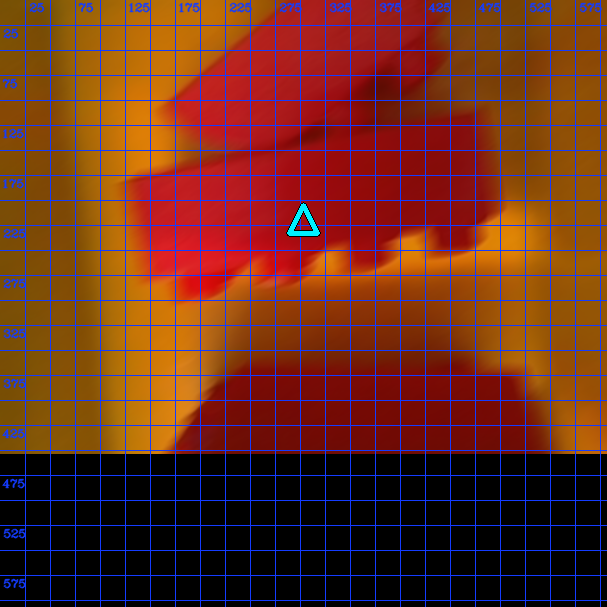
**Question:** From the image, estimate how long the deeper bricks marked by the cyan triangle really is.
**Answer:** Approximately 6.2 cm

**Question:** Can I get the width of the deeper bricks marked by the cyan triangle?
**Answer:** Approximately 1.9 cm

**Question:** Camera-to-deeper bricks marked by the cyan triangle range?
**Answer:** Approximately 13.1 cm

